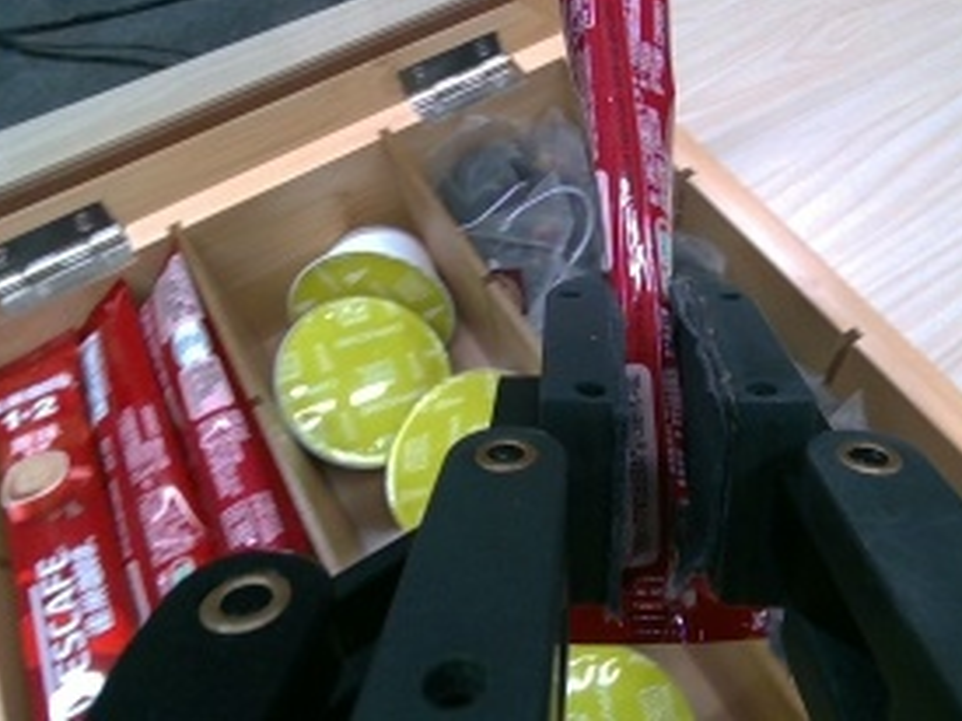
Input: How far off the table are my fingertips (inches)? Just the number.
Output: 5.8
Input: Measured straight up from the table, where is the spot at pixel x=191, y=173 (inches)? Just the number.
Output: 3.1
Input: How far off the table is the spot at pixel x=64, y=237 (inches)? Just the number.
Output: 3.0
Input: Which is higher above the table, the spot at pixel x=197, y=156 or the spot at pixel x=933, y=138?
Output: spot at pixel x=197, y=156
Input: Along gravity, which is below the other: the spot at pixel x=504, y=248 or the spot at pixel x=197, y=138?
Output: spot at pixel x=504, y=248
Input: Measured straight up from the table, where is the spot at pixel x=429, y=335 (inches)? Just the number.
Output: 1.5
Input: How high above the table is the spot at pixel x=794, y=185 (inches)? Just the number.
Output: 0.0
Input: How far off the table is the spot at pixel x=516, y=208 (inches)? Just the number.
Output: 2.5
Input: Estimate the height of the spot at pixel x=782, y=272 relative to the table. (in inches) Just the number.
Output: 2.9
